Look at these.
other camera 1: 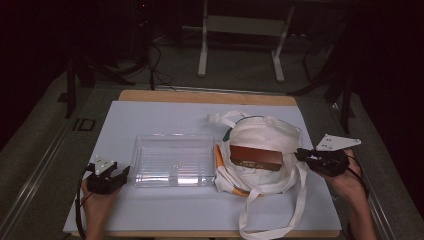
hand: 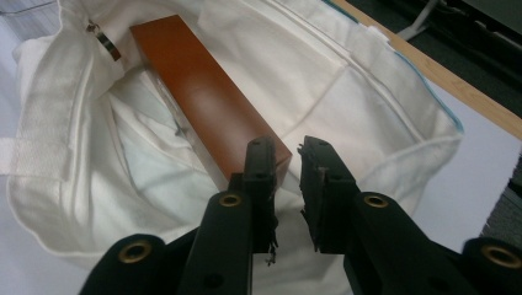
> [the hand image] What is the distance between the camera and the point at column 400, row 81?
About 19.9 cm
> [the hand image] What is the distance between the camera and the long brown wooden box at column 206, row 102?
About 20.5 cm
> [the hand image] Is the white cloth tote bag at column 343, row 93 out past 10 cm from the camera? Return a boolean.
True
